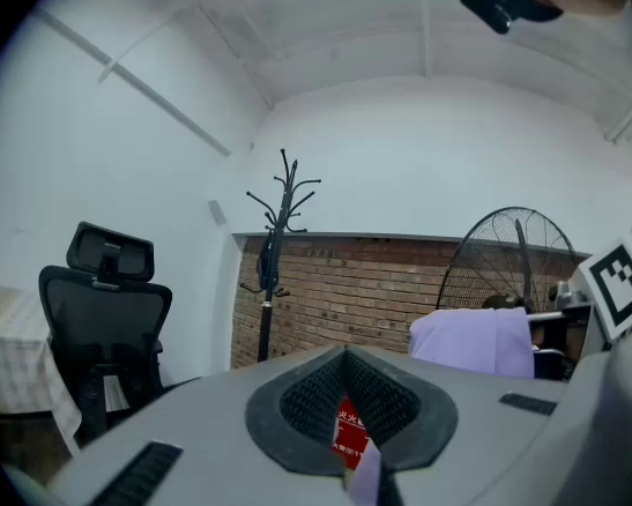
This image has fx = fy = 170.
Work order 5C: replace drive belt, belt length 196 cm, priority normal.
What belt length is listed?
The listed belt length is 196 cm.
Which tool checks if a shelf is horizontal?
a spirit level
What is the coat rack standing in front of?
a brick wall section
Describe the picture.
A wide-angle view from a gripper shows a white-walled room with a black mesh office chair, a coat rack, a brick wall section, a large fan and a purple cloth.
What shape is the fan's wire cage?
round
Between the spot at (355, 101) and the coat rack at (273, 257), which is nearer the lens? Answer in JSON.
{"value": "coat rack at (273, 257)"}
